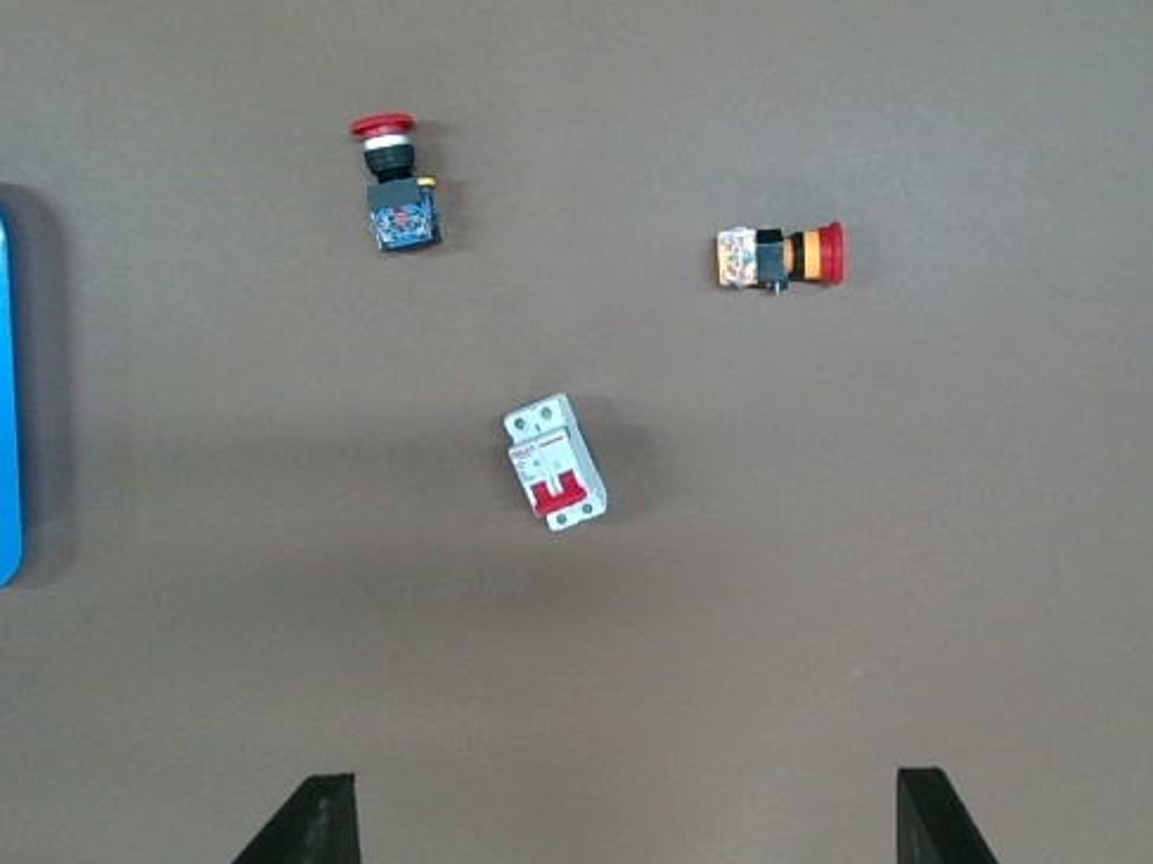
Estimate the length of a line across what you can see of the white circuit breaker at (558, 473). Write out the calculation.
Real span ≈ 7.6 cm
Endpoints: (530, 406), (578, 522)
Span in the image = sqrt((578 - 530)^2 + (522 - 406)^2) = 126 px
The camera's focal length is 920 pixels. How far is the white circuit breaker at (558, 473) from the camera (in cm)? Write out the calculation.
Distance from the camera = focal length * real span / span in the image = 920 * 7.6 / 126 = 55.5 cm
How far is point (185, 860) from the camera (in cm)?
65.3
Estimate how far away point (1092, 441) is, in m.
0.600
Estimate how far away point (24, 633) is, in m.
0.624
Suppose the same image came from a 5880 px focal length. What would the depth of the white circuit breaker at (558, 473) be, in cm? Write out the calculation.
Distance from the camera = focal length * real span / span in the image = 5880 * 7.6 / 126 = 354.7 cm
